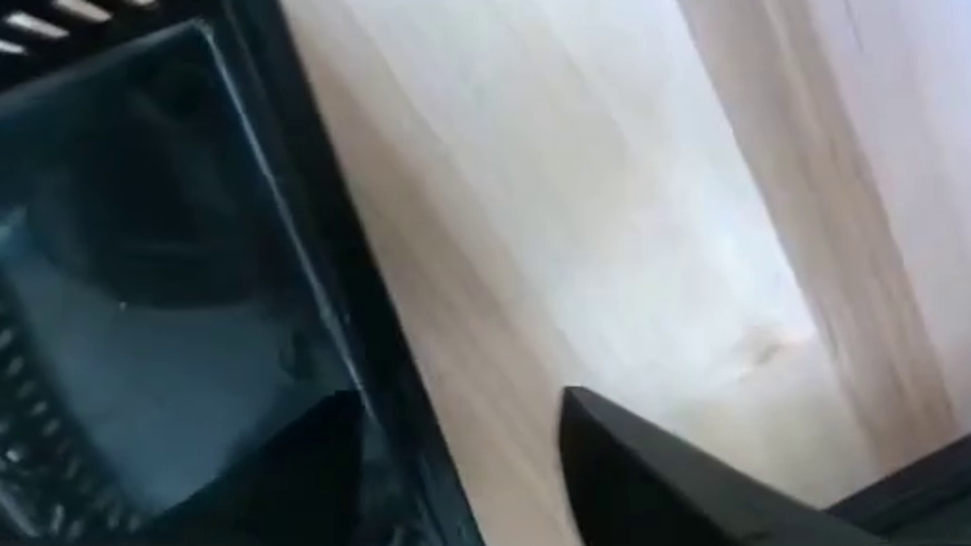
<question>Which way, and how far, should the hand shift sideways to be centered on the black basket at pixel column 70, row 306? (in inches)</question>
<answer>2.9 inches to the left</answer>
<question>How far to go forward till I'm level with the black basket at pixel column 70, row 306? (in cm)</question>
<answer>approx. 1.6 centimeters</answer>
